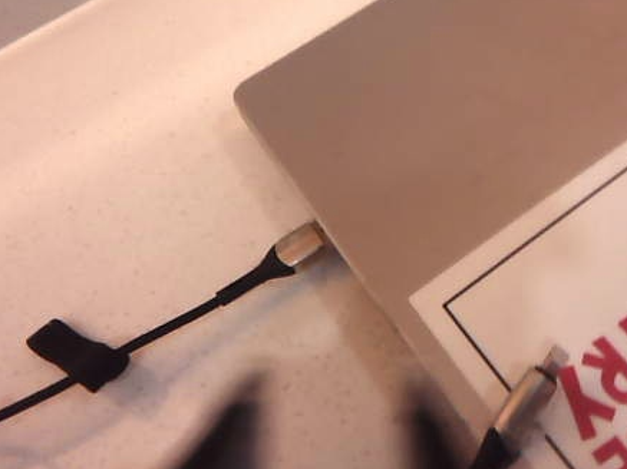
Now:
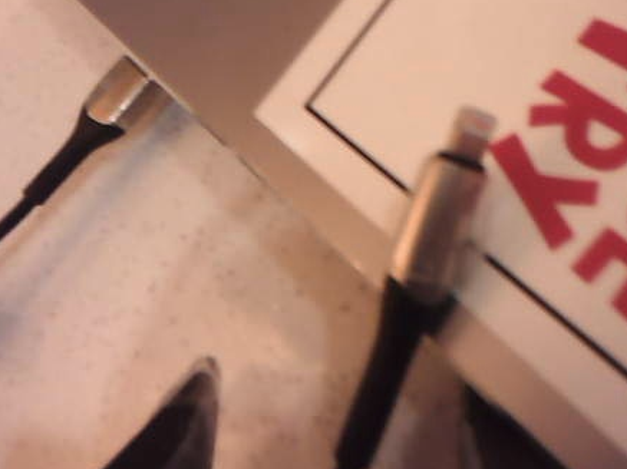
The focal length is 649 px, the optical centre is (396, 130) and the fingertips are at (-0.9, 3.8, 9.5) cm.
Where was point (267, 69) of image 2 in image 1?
[421, 272]
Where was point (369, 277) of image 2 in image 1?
[469, 426]
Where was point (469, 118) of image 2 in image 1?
[556, 352]
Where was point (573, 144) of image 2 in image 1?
[605, 382]
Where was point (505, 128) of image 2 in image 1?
[570, 362]
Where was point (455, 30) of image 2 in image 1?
[547, 292]
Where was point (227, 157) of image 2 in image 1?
[358, 310]
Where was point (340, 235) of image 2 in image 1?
[454, 395]
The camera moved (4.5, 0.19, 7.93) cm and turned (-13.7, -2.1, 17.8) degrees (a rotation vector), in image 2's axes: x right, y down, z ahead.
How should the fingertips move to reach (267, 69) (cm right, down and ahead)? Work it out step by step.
Same point in image 1: (421, 272)
Lens distortion: small
Corrected for the turn = (421, 272) rotated by (13.7, 2.1, -17.8) degrees = (462, 99)
Disparity in x = 462 − 267 = 195 px
Pixels from centre = 462 − 396 = 66 px
Depth = (focal length × move right − pixels from centre × move ahead) ÷ disparity = (649 × 4.5 − 66 × 7.93) ÷ 195 = (2920.5 − 523.38) ÷ 195 = 2397.12 ÷ 195 = 12.3 cm
Right of the camera = (x − centre x) × depth ÷ focal length = (267 − 396) × 12.3 ÷ 649 = -2.4 cm
Down from the camera = (y − centre y) × depth ÷ focal length = (69 − 130) × 12.3 ÷ 649 = -1.2 cm
Offset = (right, down, depth) − fingertips = (-2.4, -1.2, 12.3) − (-0.9, 3.8, 9.5) = (-1.5, -5.0, 2.8) cm
Between the fingers? no
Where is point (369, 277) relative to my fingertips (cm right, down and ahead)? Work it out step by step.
Same point in image 1: (469, 426)
Lens distortion: small
Corrected for the turn = (469, 426) rotated by (13.7, 2.1, -17.8) degrees = (546, 221)
Disparity in x = 546 − 369 = 177 px
Pixels from centre = 546 − 396 = 150 px
Depth = (focal length × move right − pixels from centre × move ahead) ÷ disparity = (649 × 4.5 − 150 × 7.93) ÷ 177 = (2920.5 − 1189.5) ÷ 177 = 1731 ÷ 177 = 9.8 cm
Right of the camera = (x − centre x) × depth ÷ focal length = (369 − 396) × 9.8 ÷ 649 = -0.4 cm
Down from the camera = (y − centre y) × depth ÷ focal length = (277 − 130) × 9.8 ÷ 649 = 2.2 cm
Offset = (right, down, depth) − fingertips = (-0.4, 2.2, 9.8) − (-0.9, 3.8, 9.5) = (0.5, -1.6, 0.3) cm
Between the fingers? maybe
